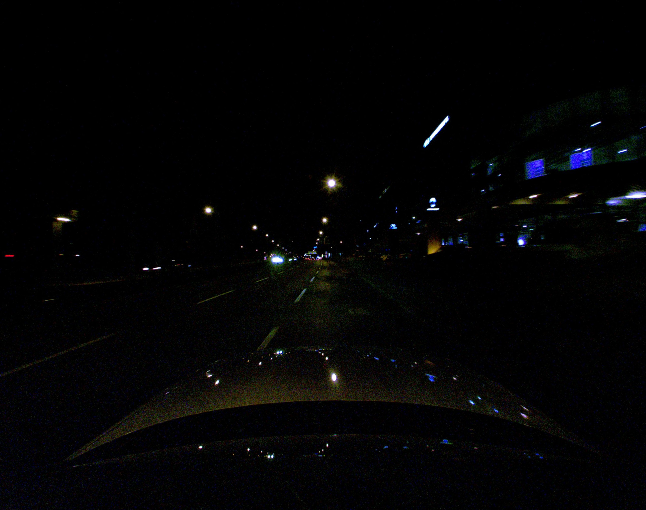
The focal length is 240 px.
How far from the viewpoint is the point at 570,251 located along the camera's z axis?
10075 mm

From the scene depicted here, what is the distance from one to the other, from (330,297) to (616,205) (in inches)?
1419

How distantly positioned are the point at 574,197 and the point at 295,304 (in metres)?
27.9

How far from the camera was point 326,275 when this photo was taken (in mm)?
18151

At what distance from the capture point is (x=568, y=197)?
846 inches

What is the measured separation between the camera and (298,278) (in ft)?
52.4

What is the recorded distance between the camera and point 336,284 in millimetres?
12099

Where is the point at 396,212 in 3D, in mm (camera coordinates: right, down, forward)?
(6277, -3657, 21913)

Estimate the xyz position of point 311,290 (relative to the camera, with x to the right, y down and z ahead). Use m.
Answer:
(-0.69, 1.58, 10.54)

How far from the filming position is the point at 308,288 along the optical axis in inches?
437

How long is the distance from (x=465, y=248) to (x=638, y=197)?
1753 centimetres

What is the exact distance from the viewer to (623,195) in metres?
21.4

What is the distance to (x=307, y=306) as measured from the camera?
280 inches

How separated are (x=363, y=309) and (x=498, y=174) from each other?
438 cm

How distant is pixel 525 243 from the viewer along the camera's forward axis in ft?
38.5

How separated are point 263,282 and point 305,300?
6290 mm

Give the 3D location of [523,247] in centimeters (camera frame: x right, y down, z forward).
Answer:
(929, -28, 1144)
